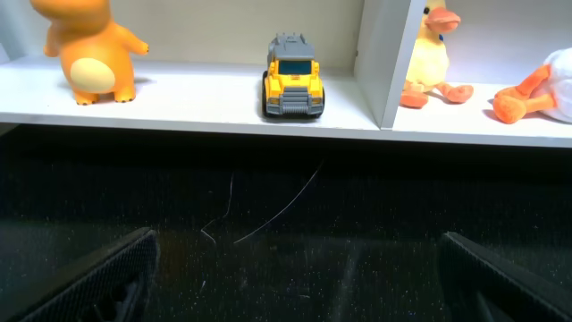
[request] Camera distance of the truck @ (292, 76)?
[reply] I'd estimate 0.274 metres.
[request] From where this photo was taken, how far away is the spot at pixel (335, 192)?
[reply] Depth: 0.353 metres.
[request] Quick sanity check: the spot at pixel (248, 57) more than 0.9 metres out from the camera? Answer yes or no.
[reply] no
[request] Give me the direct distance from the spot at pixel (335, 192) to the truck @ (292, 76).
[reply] The distance is about 0.153 metres.
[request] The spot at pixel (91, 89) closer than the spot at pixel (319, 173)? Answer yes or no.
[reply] yes
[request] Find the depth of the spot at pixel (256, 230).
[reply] The spot at pixel (256, 230) sits about 0.299 metres away.
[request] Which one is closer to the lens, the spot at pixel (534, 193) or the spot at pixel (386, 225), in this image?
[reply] The closer one is the spot at pixel (386, 225).
